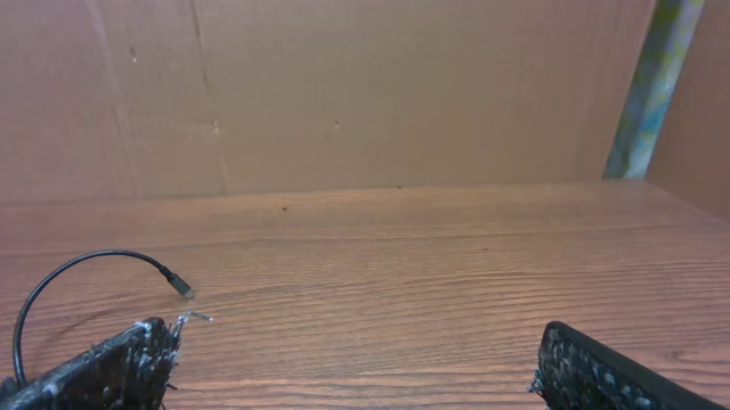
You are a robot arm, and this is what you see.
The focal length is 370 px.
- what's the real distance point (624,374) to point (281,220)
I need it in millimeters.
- 506 mm.
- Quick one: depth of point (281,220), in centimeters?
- 54.4 cm.
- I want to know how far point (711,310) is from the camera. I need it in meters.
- 0.360 m.
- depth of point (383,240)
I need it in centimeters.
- 48.6 cm.
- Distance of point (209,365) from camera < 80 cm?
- Yep.
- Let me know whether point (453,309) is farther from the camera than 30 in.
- Nope.
